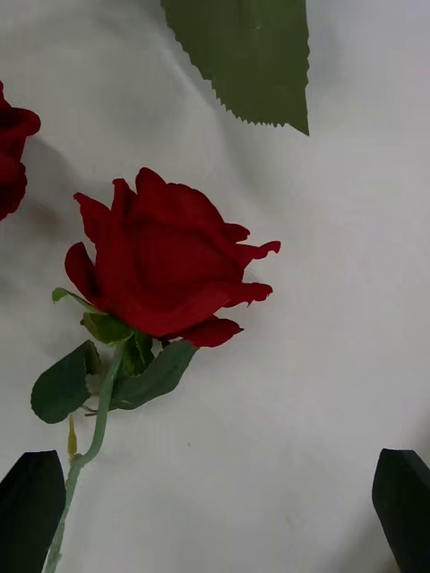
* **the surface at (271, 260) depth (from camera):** 7.6 in
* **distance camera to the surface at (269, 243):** 7.1 in
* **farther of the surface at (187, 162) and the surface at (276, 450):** the surface at (276, 450)
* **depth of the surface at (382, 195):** 7.6 in
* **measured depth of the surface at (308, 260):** 7.7 in
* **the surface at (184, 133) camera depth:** 7.0 in
